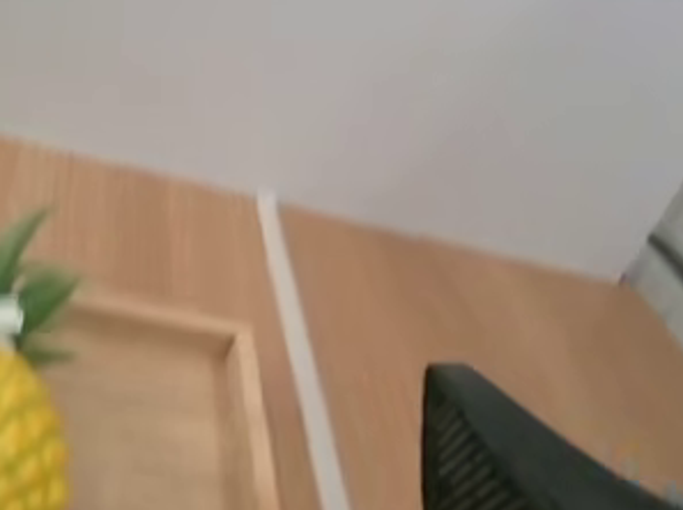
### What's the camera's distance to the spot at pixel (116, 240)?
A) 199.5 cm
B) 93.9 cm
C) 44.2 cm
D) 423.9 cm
C)

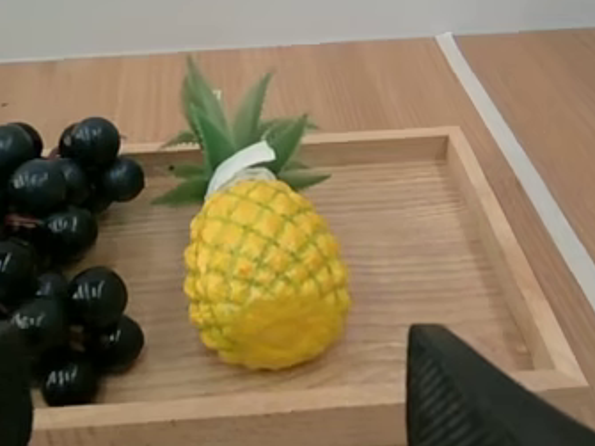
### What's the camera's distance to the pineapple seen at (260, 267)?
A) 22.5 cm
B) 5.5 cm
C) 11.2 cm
A)

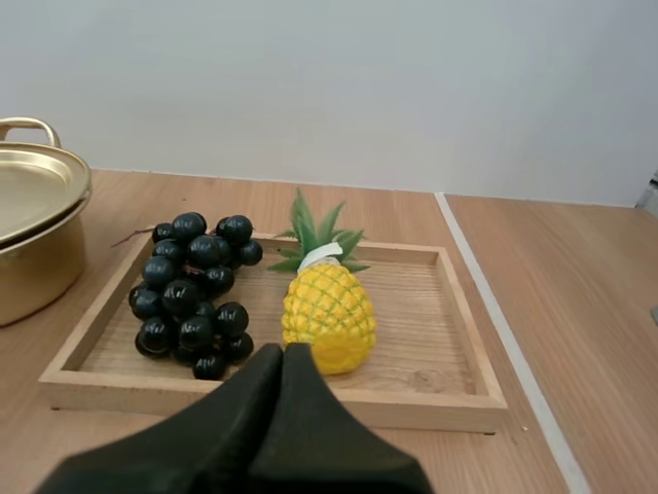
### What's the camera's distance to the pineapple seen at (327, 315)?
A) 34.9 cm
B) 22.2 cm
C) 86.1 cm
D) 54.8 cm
B)

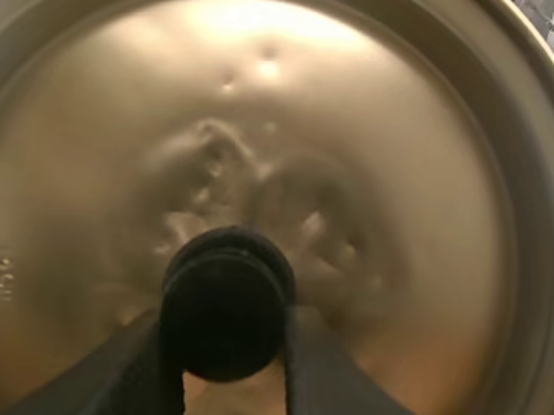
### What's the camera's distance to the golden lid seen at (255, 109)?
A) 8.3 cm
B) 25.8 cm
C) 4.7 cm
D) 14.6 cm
D)

